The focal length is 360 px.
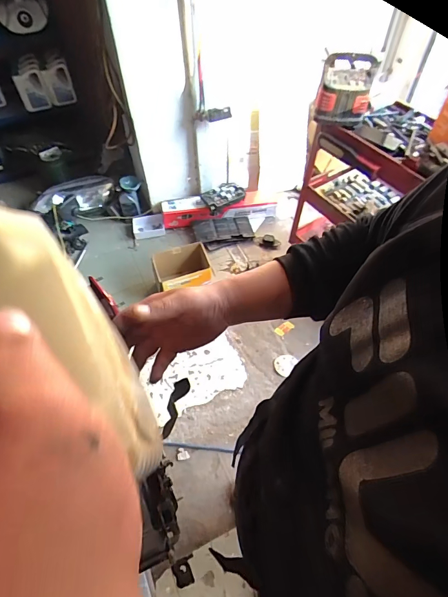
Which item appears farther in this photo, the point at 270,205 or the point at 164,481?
the point at 270,205

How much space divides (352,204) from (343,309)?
147.7 centimetres

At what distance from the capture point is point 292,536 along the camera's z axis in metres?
0.312

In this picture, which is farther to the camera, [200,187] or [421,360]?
[200,187]

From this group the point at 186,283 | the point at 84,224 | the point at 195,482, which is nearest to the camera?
the point at 195,482

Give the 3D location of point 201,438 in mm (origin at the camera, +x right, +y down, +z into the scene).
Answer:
(-92, 576, 1504)

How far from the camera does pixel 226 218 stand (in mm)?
2194

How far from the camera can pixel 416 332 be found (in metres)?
0.240

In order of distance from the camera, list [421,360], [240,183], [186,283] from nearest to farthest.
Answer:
[421,360], [186,283], [240,183]

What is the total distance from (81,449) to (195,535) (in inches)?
55.78

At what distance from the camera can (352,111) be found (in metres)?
1.377

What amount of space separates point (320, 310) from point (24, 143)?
2.514 m

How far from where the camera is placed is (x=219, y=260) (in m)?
2.045

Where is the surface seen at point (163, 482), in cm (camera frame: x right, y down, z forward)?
(-8.2, 25.0, 49.6)

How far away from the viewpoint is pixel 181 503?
4.347ft

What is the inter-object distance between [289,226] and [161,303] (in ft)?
6.135

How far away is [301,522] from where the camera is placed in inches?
12.45

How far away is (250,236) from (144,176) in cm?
69.6

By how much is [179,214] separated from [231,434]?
1.228 meters

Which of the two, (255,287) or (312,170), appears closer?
(255,287)

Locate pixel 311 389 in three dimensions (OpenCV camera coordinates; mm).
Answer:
(84, 88, 350)

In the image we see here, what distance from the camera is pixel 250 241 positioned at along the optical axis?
2.136 meters

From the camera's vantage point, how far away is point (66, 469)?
10.0 cm
